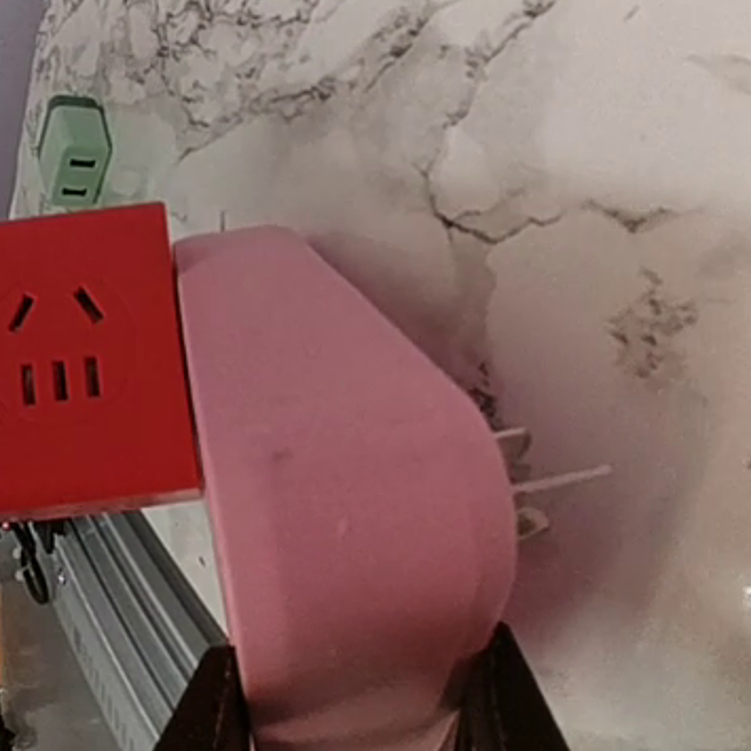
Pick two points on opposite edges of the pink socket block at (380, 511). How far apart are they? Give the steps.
Physical size ≈ 3.0 cm
Endpoints: (216, 541), (508, 489)
Size in the image = sqrt((508 - 216)^2 + (541 - 489)^2) = 297 px
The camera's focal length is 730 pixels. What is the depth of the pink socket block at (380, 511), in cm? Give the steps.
Distance from the camera = focal length * physical size / size in the image = 730 * 3.0 / 297 = 7.4 cm
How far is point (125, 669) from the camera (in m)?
0.315
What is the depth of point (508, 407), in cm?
13.2
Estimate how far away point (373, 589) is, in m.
0.070
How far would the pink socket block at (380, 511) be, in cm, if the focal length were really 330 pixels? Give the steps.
Distance from the camera = focal length * physical size / size in the image = 330 * 3.0 / 297 = 3.3 cm
